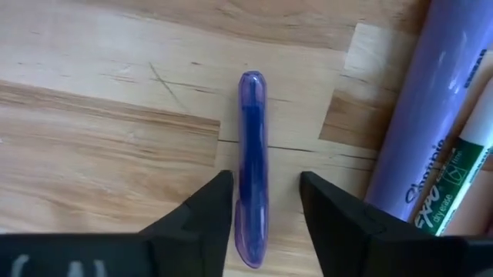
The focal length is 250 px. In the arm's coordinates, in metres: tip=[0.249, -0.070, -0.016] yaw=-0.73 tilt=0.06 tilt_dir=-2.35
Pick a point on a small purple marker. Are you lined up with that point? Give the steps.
Small purple marker: pixel (251, 161)
Spot straight below the gripper: (271, 184)
Offset right in the image ~ -0.008 m
Offset up in the image ~ 0.020 m
Image right, in the arm's axes = (cos(yaw), sin(yaw)) = (cos(-0.73), sin(-0.73)) = (0.745, -0.667)
Image up, in the arm's axes = (-sin(yaw), cos(yaw)) = (0.667, 0.745)
Move = offset right * image right + offset up * image up = -0.008 * (0.745, -0.667) + 0.020 * (0.667, 0.745) = (0.007, 0.020) m
New position = tip + move = (0.249, -0.070) + (0.007, 0.020) = (0.256, -0.050) m
Distance to move = sqrt(0.007**2 + 0.020**2) = 0.021 m
Lined up (within 0.02 m)? 0.021 >= 0.02, so no
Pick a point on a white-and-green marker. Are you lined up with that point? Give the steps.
White-and-green marker: pixel (462, 181)
Spot straight below the gripper: (271, 184)
Offset right in the image ~ 0.071 m
Offset up in the image ~ 0.010 m
Image right, in the arm's axes = (cos(yaw), sin(yaw)) = (cos(-0.73), sin(-0.73)) = (0.745, -0.667)
Image up, in the arm's axes = (-sin(yaw), cos(yaw)) = (0.667, 0.745)
Move = offset right * image right + offset up * image up = 0.071 * (0.745, -0.667) + 0.010 * (0.667, 0.745) = (0.060, -0.040) m
New position = tip + move = (0.249, -0.070) + (0.060, -0.040) = (0.309, -0.110) m
Distance to move = sqrt(0.060**2 + (-0.040)**2) = 0.072 m
Lined up (within 0.02 m)? 0.072 >= 0.02, so no
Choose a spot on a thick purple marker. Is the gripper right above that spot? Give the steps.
Thick purple marker: pixel (427, 115)
Spot straight below the gripper: (271, 184)
Offset right in the image ~ 0.049 m
Offset up in the image ~ 0.036 m
Image right, in the arm's axes = (cos(yaw), sin(yaw)) = (cos(-0.73), sin(-0.73)) = (0.745, -0.667)
Image up, in the arm's axes = (-sin(yaw), cos(yaw)) = (0.667, 0.745)
Move = offset right * image right + offset up * image up = 0.049 * (0.745, -0.667) + 0.036 * (0.667, 0.745) = (0.061, -0.006) m
New position = tip + move = (0.249, -0.070) + (0.061, -0.006) = (0.310, -0.076) m
Distance to move = sqrt(0.061**2 + (-0.006)**2) = 0.061 m
Lined up (within 0.02 m)? 0.061 >= 0.02, so no
